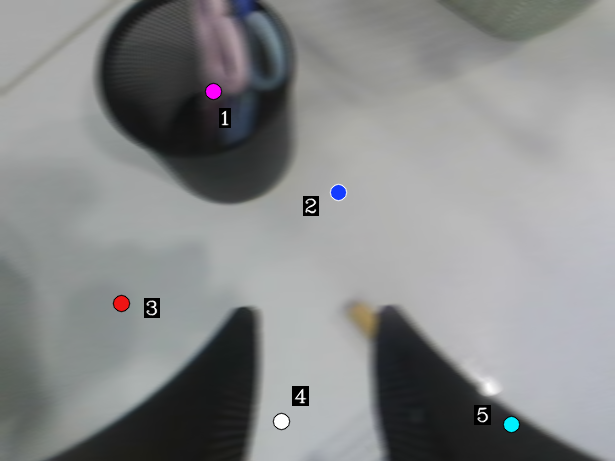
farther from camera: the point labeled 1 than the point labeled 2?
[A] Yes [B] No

[B] No

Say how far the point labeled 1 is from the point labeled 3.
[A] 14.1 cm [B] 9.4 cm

[A] 14.1 cm

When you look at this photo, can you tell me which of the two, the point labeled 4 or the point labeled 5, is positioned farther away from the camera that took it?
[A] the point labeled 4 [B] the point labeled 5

[A] the point labeled 4

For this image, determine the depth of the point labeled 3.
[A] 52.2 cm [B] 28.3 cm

[B] 28.3 cm

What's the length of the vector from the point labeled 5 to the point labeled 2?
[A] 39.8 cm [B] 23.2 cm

[B] 23.2 cm

